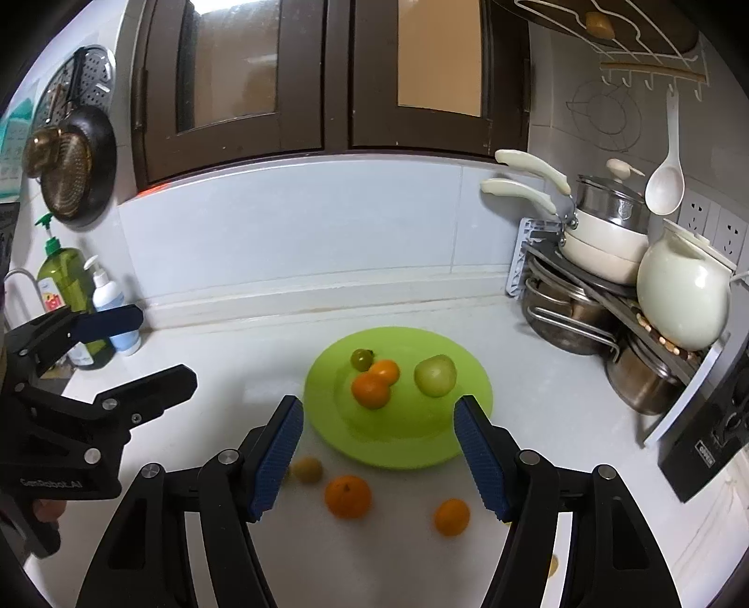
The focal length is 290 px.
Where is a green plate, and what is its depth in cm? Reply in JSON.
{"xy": [409, 433], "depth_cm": 29.0}
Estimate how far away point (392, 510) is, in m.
0.224
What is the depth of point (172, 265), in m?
0.399
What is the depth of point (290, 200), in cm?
39.1
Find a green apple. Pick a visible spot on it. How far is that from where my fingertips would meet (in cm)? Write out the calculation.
Where the fingertips would meet: at (380, 401), depth ≈ 12.9 cm
Green apple: at (435, 376), depth ≈ 31.4 cm
Ahead = object depth − fingertip depth = 31.4 − 12.9 = 18.5 cm
Right of the fingertips ≈ 6.3 cm
Down from the fingertips ≈ 2.4 cm
Total distance = √(ahead² + right² + down²) = √(18.5² + 6.3² + 2.4²) = 19.7 cm
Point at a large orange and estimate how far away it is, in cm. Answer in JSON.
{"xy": [347, 495], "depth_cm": 20.6}
